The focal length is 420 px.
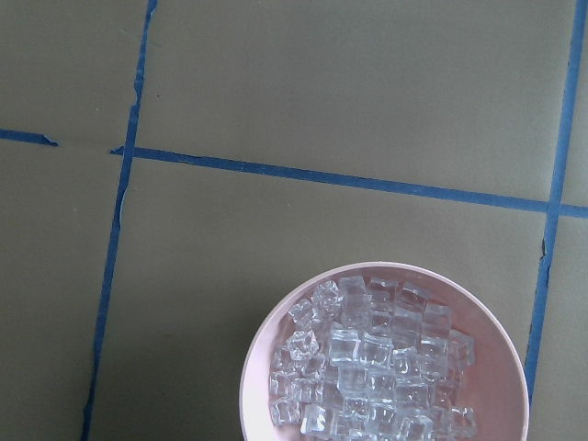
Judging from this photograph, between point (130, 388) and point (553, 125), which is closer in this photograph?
point (553, 125)

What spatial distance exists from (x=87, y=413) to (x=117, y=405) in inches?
1.25

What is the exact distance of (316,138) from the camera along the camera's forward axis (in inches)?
15.90

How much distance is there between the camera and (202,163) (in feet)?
1.356

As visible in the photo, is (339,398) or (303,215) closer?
(339,398)

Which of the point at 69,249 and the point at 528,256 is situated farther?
the point at 69,249

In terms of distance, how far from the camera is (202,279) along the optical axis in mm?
411

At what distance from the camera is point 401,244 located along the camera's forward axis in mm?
394

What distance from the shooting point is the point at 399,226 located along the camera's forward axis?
1.296 feet

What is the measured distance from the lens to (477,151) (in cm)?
39.0

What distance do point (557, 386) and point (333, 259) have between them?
229mm

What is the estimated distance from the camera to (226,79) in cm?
41.3

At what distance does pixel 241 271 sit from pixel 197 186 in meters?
0.093

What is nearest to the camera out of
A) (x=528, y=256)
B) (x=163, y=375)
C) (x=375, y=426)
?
(x=375, y=426)

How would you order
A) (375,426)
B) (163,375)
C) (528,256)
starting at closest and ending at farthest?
(375,426) → (528,256) → (163,375)

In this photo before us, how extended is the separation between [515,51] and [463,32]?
0.050 meters

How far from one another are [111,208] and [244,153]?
14.3 centimetres

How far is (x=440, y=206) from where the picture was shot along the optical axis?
1.286 ft

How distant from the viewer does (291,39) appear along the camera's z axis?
40.7cm

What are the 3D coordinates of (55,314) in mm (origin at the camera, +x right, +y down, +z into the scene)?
(-239, 96, 424)

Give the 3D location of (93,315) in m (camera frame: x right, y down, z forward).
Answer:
(-0.200, 0.096, 0.421)

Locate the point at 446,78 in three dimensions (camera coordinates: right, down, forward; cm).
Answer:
(14.1, -13.0, 39.3)

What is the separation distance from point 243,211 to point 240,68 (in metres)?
0.139
